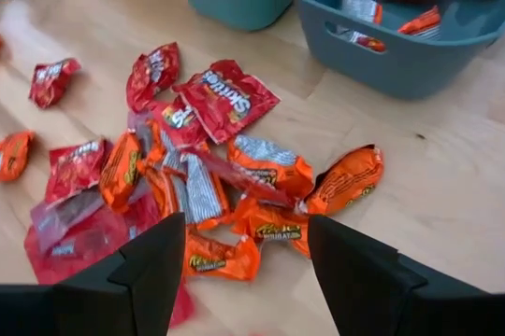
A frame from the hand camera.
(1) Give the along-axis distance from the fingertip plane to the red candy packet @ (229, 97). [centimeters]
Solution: approx. 18.1 cm
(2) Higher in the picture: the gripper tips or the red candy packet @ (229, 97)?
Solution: the red candy packet @ (229, 97)
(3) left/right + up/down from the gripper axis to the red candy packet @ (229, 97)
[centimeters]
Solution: 0.1 cm to the left, 2.0 cm up
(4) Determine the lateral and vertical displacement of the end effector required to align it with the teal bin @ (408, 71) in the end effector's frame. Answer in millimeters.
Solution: 116 mm to the right, 47 mm up
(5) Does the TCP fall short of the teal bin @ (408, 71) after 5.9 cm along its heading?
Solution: yes
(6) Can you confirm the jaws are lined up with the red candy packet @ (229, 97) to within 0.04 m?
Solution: yes
